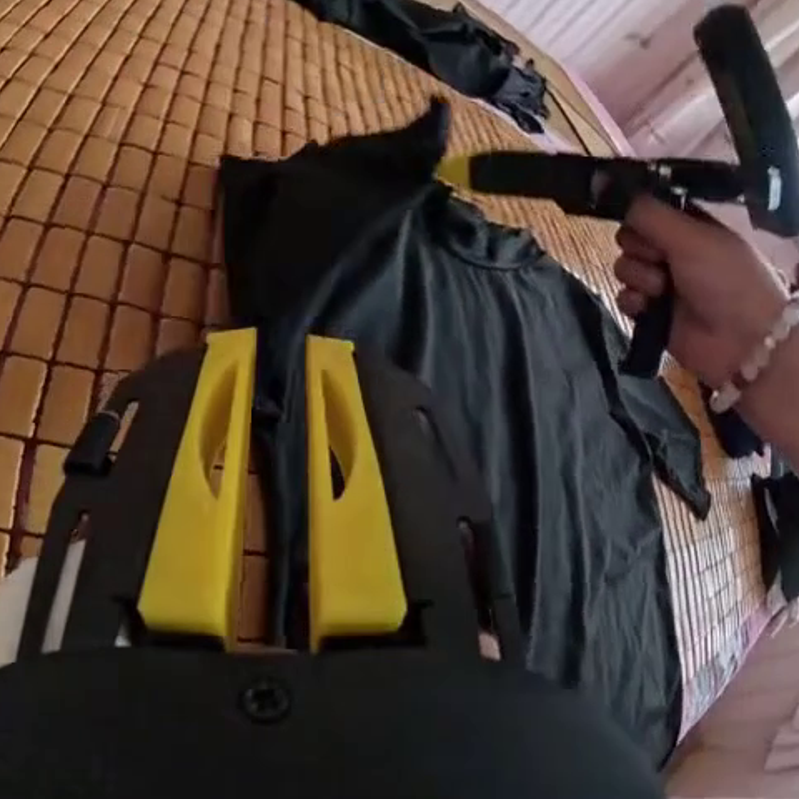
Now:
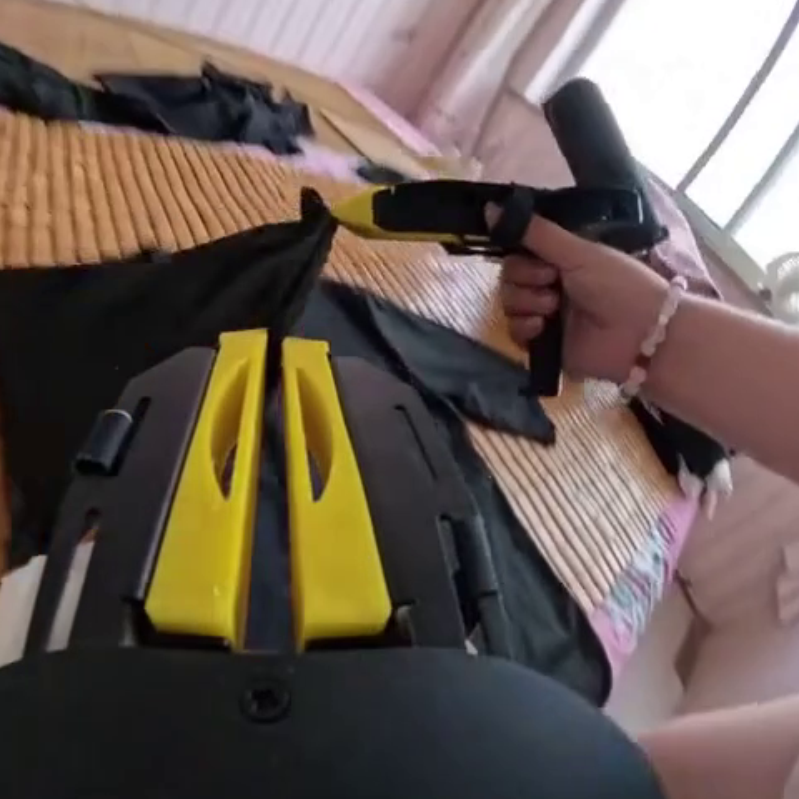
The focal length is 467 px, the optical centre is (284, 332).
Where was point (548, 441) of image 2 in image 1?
[701, 513]
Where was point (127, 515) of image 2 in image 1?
on the gripper
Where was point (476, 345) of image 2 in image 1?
[668, 392]
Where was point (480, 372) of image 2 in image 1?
[669, 421]
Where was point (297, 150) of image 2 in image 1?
[537, 126]
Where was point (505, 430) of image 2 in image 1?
[674, 488]
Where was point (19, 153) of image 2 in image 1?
[290, 37]
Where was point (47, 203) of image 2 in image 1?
[323, 100]
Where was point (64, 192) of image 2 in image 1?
[338, 93]
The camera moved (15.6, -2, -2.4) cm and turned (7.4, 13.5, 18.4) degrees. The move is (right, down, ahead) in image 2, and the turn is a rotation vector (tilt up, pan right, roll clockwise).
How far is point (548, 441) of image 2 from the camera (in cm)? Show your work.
Same point in image 1: (701, 513)
Lens distortion: too large to triangulate
Estimated depth: about 66.3 cm
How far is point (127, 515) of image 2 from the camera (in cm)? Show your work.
Same point in image 1: it moves with the camera, so can't triangulate
Estimated depth: about 7.2 cm
